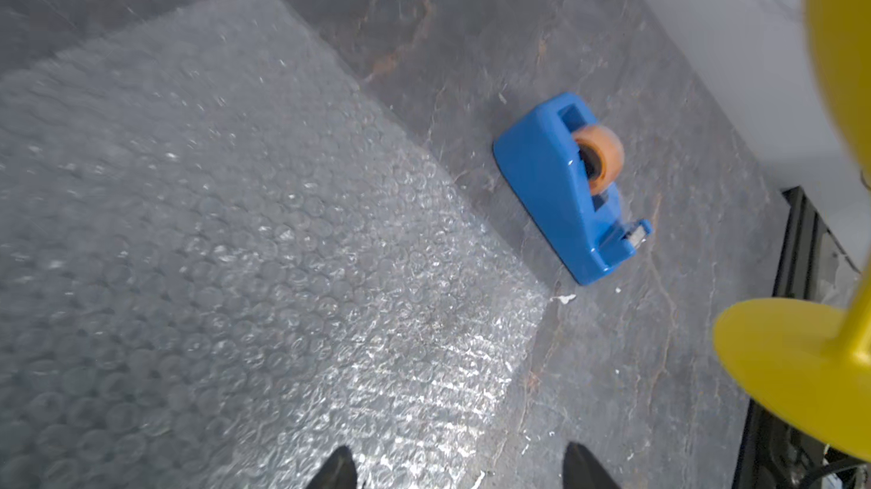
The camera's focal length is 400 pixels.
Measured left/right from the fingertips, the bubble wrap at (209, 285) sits 10.6 cm left.
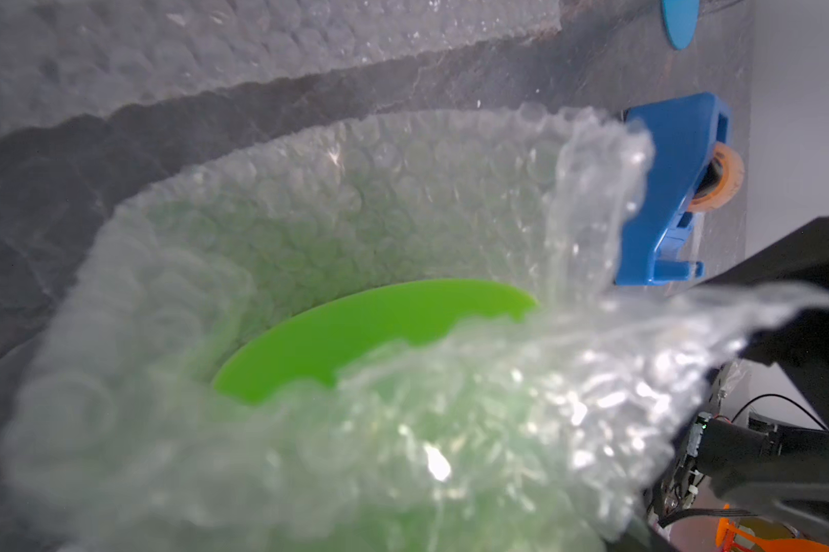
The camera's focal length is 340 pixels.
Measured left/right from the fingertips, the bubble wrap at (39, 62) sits 8.2 cm left.
